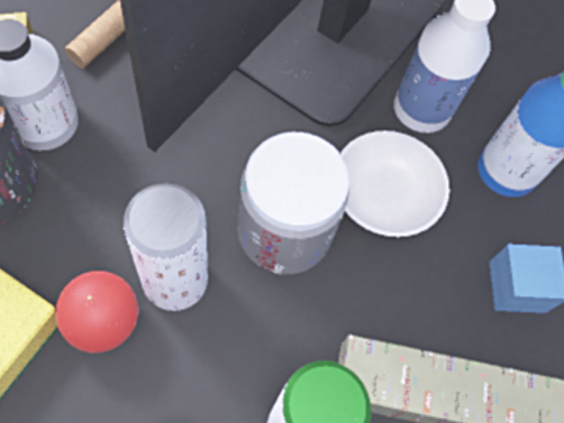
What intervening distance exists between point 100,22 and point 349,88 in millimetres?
242

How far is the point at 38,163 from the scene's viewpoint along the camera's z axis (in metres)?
0.60

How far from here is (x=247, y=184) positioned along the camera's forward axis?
1.606ft

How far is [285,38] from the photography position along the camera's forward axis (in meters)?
0.66

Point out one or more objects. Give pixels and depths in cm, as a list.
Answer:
- bottle (544, 127): 52.7 cm
- jar (291, 202): 48.5 cm
- box (464, 394): 51.4 cm
- cube (528, 278): 55.0 cm

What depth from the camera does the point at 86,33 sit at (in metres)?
0.63

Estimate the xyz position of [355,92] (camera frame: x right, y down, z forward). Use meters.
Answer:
(0.069, -0.112, 0.644)

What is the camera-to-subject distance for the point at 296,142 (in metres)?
0.51

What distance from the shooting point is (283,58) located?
0.65m

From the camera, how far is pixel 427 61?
1.848 ft

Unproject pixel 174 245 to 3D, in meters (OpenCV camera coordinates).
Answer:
(-0.069, 0.022, 0.438)

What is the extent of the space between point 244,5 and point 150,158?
0.18 m

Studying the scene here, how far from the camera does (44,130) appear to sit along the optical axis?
0.57 m
